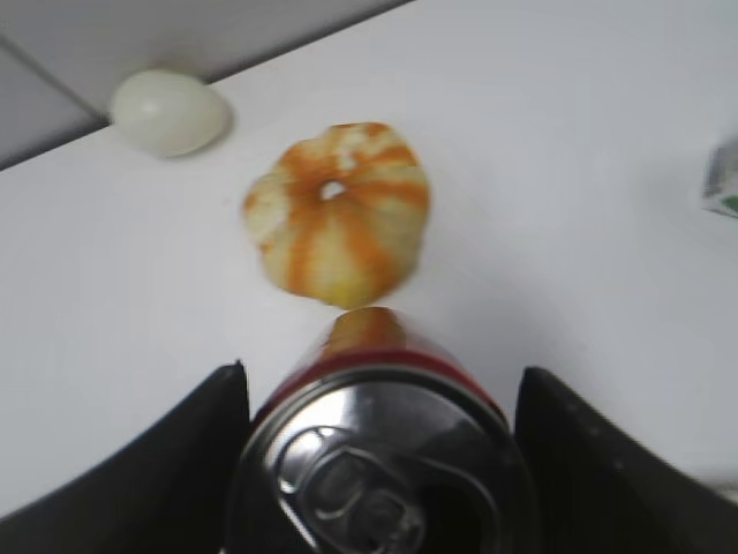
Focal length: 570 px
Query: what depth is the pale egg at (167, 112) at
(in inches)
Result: 12 inches
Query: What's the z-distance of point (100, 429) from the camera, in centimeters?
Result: 32 centimeters
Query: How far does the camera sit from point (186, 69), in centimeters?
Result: 33 centimeters
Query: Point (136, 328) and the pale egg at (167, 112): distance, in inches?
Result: 5 inches
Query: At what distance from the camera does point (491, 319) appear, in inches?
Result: 13 inches
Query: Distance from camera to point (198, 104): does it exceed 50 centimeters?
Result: no
